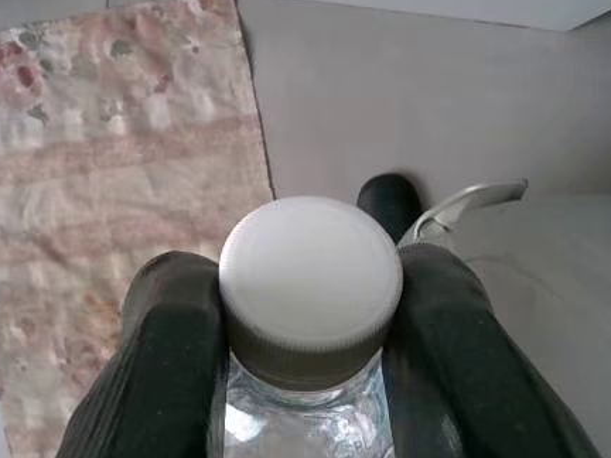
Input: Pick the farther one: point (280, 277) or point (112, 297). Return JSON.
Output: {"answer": "point (112, 297)"}
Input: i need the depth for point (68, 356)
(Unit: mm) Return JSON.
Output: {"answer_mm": 706}
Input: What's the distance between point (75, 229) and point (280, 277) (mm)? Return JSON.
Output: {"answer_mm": 661}
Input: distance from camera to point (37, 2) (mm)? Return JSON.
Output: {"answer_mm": 643}
